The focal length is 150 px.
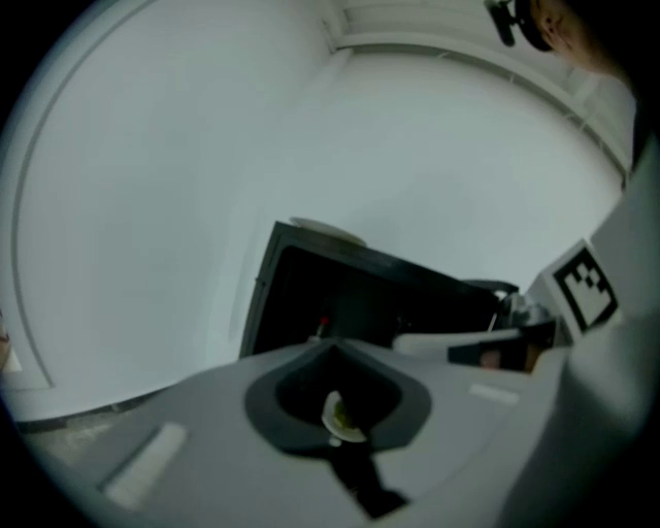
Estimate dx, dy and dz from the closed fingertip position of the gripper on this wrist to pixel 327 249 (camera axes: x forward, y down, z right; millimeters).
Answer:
(118, -76, -13)

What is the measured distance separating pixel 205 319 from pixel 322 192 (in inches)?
34.57

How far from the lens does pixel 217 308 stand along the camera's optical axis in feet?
2.31

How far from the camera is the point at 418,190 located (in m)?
0.51

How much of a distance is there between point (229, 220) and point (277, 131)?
0.55 metres

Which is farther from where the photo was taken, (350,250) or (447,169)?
(447,169)

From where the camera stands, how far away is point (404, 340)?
0.392 feet

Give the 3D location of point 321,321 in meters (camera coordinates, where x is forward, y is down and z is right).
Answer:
(0.493, 0.188, -0.031)

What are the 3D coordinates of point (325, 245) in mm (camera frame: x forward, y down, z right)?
(229, -27, -8)

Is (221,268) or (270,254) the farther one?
(221,268)

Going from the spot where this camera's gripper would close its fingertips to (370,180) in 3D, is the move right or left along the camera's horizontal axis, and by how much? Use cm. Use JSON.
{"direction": "right", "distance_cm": 14.9}

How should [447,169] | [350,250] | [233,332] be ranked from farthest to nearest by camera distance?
[233,332]
[447,169]
[350,250]

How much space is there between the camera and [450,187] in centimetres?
47.9

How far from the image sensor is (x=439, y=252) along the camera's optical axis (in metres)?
0.48

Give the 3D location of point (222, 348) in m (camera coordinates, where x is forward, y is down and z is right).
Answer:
(0.690, 0.459, -0.592)

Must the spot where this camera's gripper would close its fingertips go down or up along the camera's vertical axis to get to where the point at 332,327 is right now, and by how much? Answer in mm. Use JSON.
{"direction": "down", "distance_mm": 165}

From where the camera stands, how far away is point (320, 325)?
0.49 m

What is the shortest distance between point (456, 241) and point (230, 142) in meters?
1.00

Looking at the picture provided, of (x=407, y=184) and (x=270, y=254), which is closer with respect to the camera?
(x=270, y=254)

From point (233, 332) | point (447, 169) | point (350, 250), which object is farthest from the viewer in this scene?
point (233, 332)

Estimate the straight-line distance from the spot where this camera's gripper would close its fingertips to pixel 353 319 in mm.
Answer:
419

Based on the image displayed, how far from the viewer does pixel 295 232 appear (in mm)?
245

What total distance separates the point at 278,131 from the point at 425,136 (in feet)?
2.42

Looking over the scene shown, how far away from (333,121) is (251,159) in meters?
0.45

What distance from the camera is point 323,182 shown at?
0.60 m

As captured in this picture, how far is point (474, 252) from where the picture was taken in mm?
451

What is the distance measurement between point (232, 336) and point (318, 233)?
776mm
